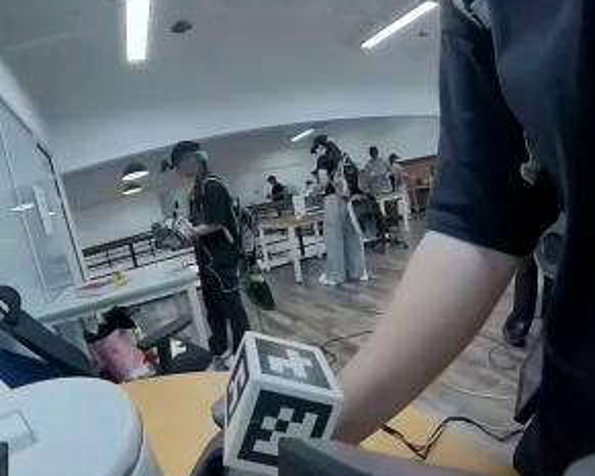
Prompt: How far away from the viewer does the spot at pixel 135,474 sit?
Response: Approx. 72mm

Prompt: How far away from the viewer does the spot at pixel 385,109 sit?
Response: Approx. 5807mm

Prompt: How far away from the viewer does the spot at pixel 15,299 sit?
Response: Approx. 875mm

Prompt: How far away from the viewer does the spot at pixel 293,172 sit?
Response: Approx. 5973mm

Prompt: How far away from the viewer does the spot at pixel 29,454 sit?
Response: Approx. 63mm

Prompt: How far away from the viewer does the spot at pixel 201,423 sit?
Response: Approx. 435mm

